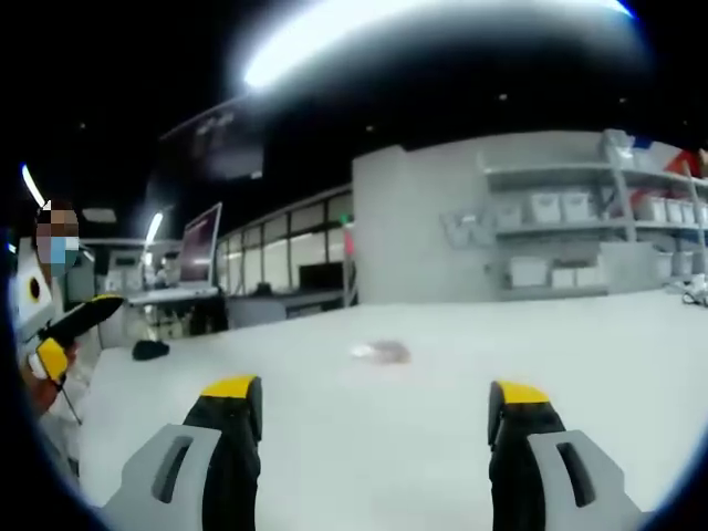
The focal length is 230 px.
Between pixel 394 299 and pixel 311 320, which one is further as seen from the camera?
pixel 394 299

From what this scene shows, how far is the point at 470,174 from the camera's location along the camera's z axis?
8.001 feet

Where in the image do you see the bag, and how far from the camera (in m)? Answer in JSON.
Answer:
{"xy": [383, 352], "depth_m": 0.389}

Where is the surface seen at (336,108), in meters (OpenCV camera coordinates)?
(-0.367, -1.852, 2.129)

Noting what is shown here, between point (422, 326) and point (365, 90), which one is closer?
point (422, 326)

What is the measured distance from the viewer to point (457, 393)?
0.780ft

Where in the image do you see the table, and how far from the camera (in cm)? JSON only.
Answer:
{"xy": [443, 420], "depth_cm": 18.6}

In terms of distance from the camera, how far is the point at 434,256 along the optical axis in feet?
8.697

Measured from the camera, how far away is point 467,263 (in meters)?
2.486

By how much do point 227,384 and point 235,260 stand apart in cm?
589.5

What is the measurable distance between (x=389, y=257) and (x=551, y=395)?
268.5 cm

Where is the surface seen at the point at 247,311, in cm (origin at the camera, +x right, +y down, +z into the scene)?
(-136.3, 41.8, 233.1)

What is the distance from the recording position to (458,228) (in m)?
2.538

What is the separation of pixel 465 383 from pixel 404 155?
302.1cm

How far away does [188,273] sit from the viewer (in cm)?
60.3

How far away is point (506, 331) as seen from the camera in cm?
47.2

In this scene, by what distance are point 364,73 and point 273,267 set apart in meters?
3.859

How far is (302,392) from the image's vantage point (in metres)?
0.265

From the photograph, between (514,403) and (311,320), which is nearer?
(514,403)
